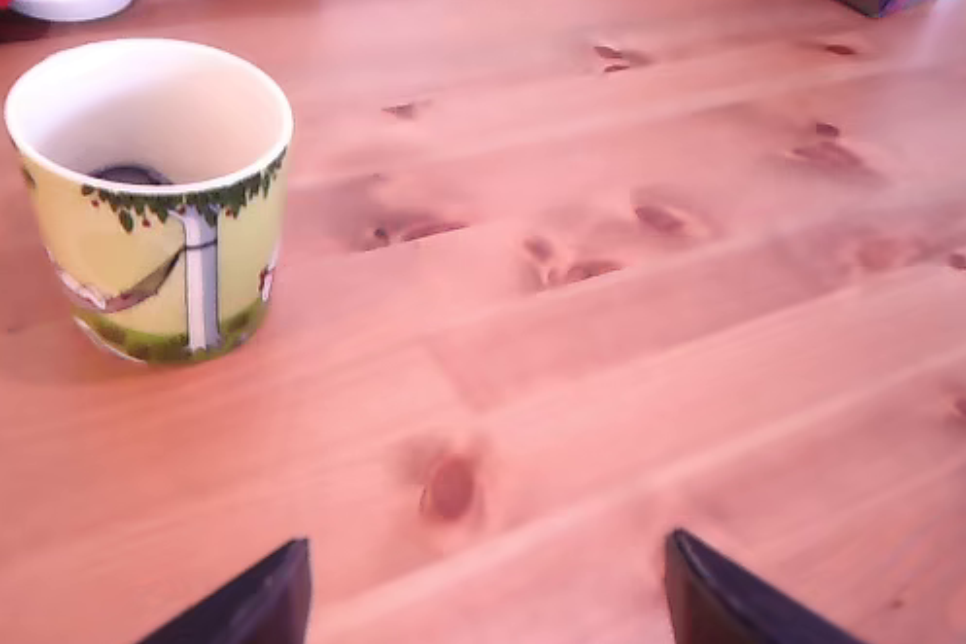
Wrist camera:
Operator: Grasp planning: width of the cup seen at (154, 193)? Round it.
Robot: 7 centimeters.
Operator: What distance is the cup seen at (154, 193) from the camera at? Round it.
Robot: 25 centimeters.
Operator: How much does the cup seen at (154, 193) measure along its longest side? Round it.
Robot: 11 centimeters.
